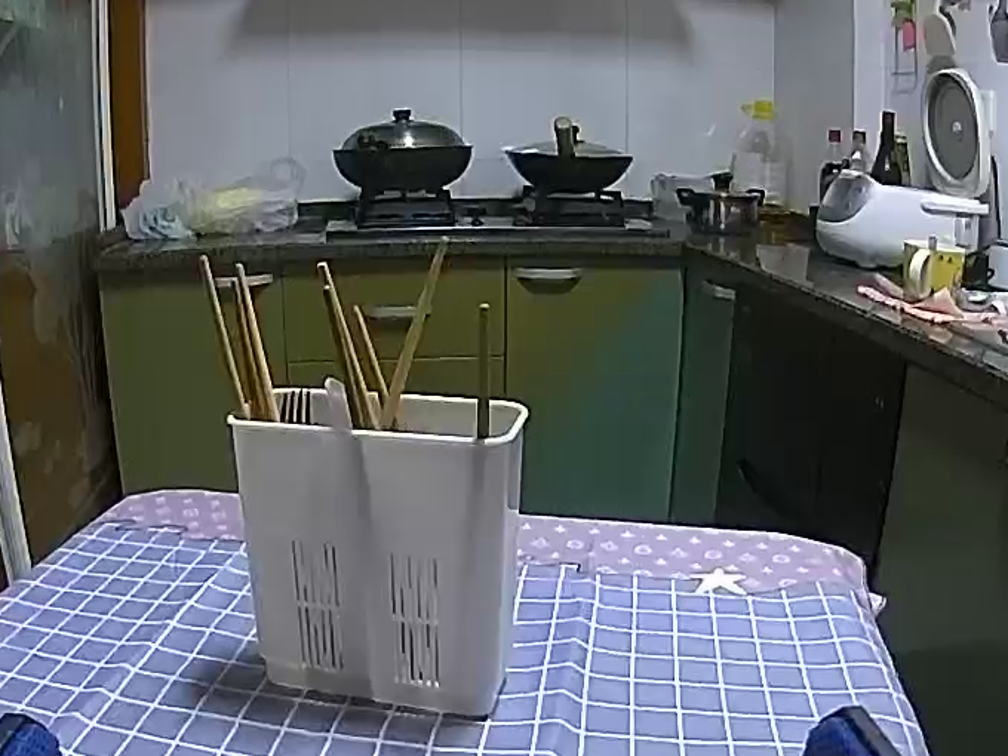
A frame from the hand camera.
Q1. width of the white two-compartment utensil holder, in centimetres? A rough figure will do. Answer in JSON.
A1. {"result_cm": 14}

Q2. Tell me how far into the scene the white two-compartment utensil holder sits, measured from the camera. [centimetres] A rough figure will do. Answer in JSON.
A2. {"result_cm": 45}

